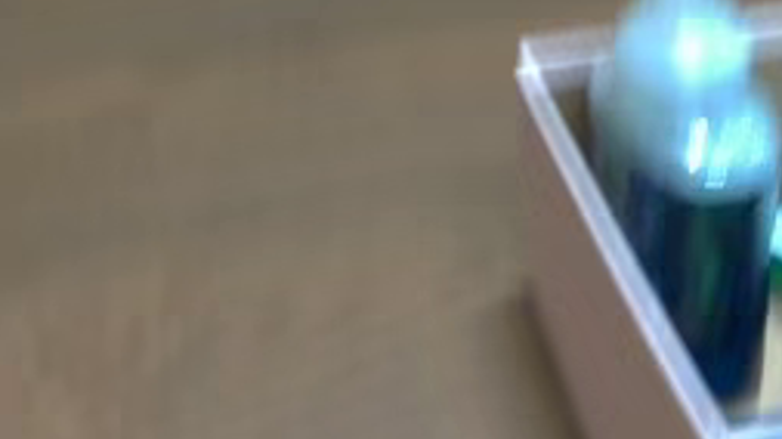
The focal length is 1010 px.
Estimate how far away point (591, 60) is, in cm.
34.3
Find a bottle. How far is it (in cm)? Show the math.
Position in the image: (681, 109)
Opposite edges: (593, 145), (778, 131)
Span in pixels = √((778 - 593)² + (145 - 131)²) = 186 px
Actual span ≈ 5.7 cm
Distance from the camera = focal length · actual span / span in pixels = 1010 · 5.7 / 186 = 31.0 cm
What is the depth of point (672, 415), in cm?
22.7
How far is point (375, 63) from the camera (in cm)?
59.8
